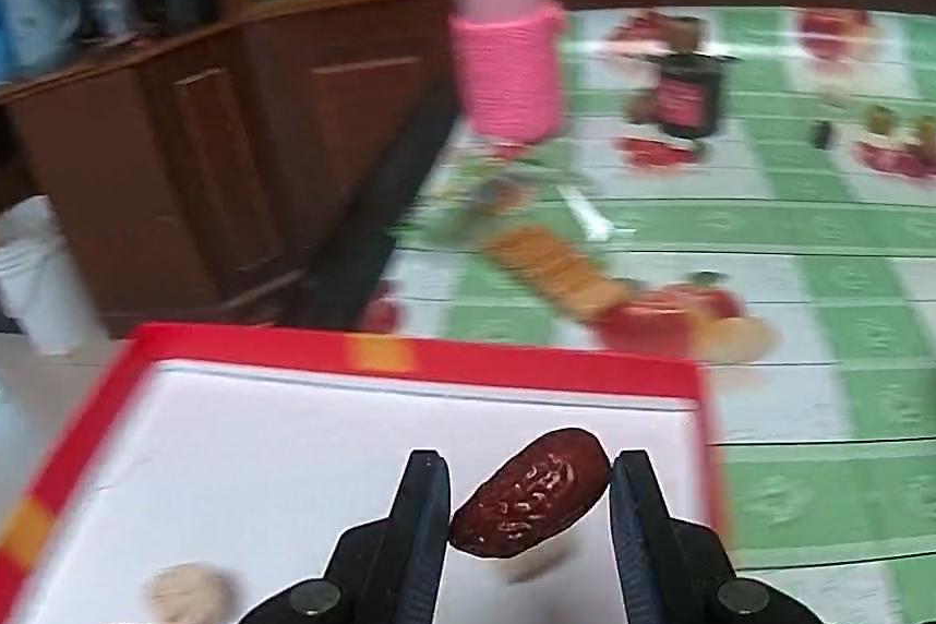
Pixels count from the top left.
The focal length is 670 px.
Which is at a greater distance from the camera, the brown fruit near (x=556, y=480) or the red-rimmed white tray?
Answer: red-rimmed white tray
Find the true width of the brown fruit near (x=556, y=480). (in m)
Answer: 0.016
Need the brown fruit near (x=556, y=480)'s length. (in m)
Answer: 0.031
